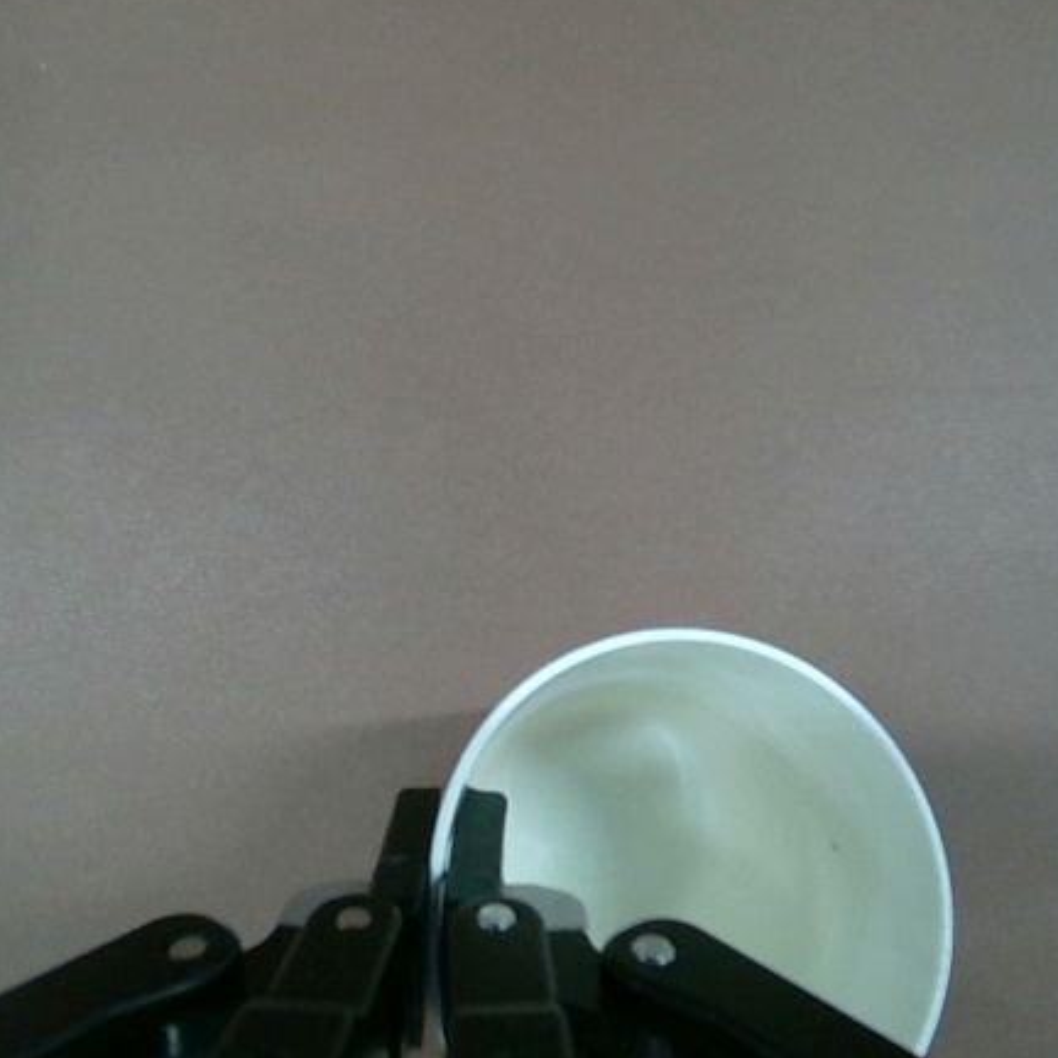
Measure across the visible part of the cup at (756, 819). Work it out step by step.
True size ≈ 7.2 cm
Endpoints: (481, 726), (949, 885)
Size in pixels = √((949 − 481)² + (885 − 726)²) = 494 px
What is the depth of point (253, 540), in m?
0.22
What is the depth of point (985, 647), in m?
0.22
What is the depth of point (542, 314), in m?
0.23
